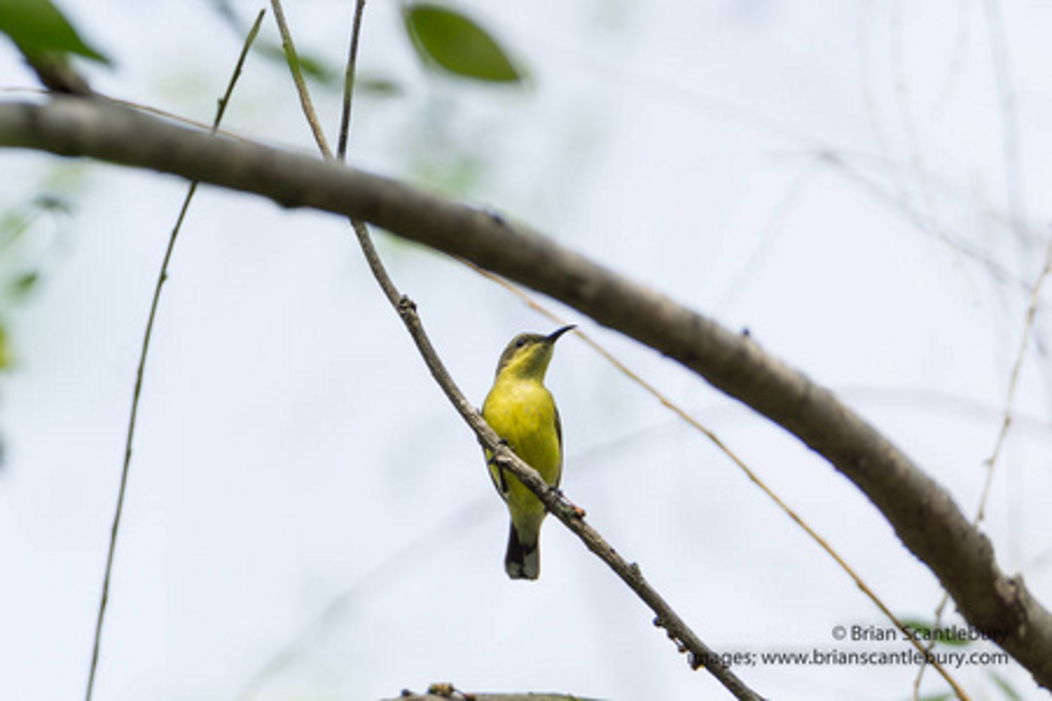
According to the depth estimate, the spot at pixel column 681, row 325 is 0.33m from the camera.
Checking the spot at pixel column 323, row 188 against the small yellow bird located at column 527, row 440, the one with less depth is the spot at pixel column 323, row 188.
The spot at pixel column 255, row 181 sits 0.31m from the camera.
